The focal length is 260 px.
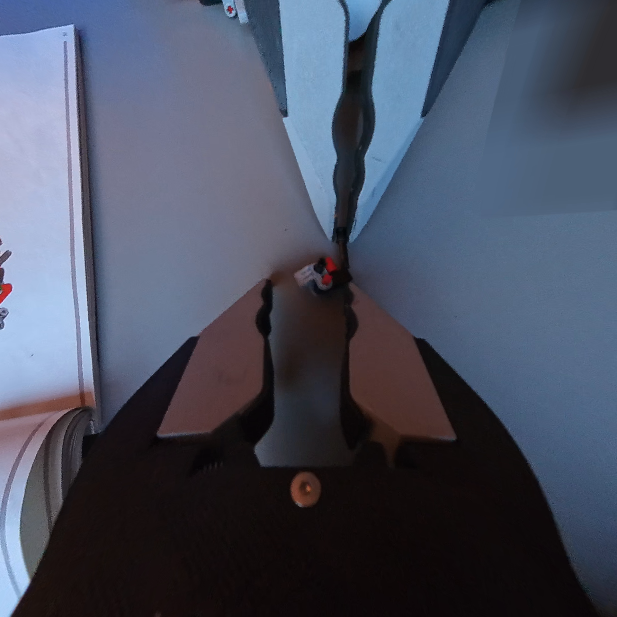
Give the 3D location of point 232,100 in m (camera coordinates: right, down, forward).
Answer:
(-0.052, -0.142, 0.177)

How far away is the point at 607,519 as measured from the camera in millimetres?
134

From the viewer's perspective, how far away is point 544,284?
15.7 cm

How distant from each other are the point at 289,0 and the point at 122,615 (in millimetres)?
168

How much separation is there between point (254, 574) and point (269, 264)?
13.6cm

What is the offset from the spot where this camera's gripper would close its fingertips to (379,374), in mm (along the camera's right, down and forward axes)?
(22, 35, -73)

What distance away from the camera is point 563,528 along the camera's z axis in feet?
0.44

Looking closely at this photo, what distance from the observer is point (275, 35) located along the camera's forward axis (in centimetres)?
10.0

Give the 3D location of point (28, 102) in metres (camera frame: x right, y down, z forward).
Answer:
(-0.184, -0.135, 0.170)

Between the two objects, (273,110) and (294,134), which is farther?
(273,110)

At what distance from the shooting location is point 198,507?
0.05m

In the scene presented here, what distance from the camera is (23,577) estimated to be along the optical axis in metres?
0.09

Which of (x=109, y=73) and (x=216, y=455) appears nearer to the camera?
(x=216, y=455)

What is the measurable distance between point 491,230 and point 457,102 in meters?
0.10

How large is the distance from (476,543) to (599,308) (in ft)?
0.61

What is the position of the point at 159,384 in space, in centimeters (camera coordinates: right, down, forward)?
(-4.3, 2.2, 7.5)

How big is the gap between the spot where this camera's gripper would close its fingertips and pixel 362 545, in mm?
122

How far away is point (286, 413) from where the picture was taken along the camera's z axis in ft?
0.47

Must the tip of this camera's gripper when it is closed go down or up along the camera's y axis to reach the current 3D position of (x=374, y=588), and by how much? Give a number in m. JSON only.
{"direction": "down", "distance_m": 0.057}

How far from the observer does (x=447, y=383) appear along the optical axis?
0.08 meters

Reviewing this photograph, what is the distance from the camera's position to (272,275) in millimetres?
156

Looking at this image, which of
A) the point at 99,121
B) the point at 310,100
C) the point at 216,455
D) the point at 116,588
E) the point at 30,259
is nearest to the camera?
the point at 116,588

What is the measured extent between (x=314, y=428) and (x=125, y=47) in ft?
0.94

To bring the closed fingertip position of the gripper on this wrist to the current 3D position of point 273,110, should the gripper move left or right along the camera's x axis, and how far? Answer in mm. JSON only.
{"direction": "left", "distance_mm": 24}

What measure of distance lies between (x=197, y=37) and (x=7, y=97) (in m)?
0.13

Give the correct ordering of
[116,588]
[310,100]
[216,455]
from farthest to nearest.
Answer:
1. [310,100]
2. [216,455]
3. [116,588]

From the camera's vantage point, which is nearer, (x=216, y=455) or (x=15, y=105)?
(x=216, y=455)
